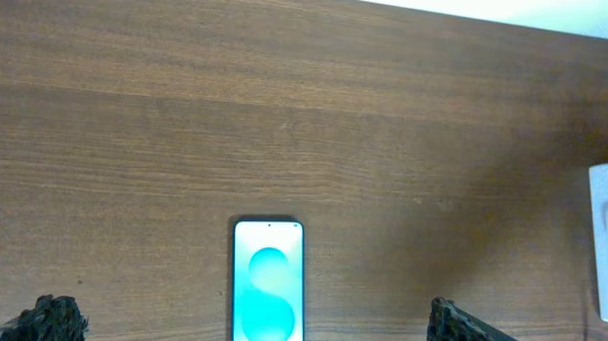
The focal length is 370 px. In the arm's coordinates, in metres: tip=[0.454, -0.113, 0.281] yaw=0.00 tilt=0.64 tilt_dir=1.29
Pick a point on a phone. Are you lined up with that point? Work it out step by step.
Phone: pixel (267, 324)
Where the gripper would land if it went straight down: (202, 267)
Offset right in the image: about 0.066 m
Offset up in the image: about -0.056 m
Image right, in the arm's axes = (cos(yaw), sin(yaw)) = (cos(0.00), sin(0.00)) = (1.000, 0.000)
Image up, in the arm's axes = (-sin(yaw), cos(yaw)) = (0.000, 1.000)
Move = offset right * image right + offset up * image up = 0.066 * (1.000, 0.000) + (-0.056) * (0.000, 1.000) = (0.066, -0.056) m
New position = tip + move = (0.454, -0.113) + (0.066, -0.056) = (0.520, -0.169) m
Distance to move = sqrt(0.066^2 + (-0.056)^2) = 0.087 m
Lined up (within 0.02 m)? 0.087 >= 0.02, so no
